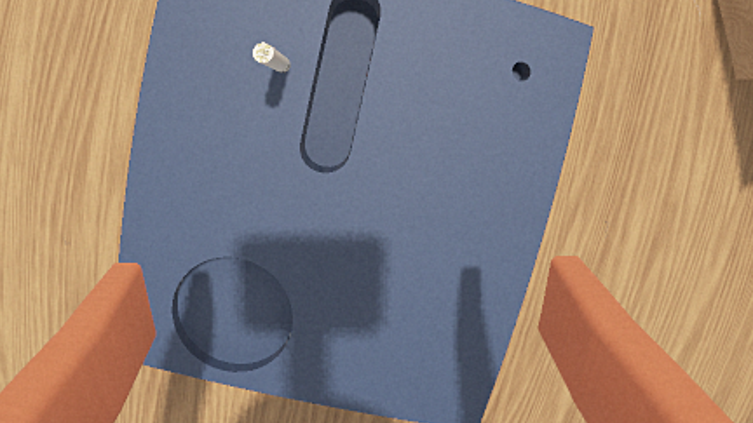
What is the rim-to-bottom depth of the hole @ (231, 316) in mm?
7
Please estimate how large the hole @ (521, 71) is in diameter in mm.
7
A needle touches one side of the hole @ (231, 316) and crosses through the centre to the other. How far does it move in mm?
45
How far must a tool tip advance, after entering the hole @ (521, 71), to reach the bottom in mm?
10
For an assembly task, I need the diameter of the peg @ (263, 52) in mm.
5
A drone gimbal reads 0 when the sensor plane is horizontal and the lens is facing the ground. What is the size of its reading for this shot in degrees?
11
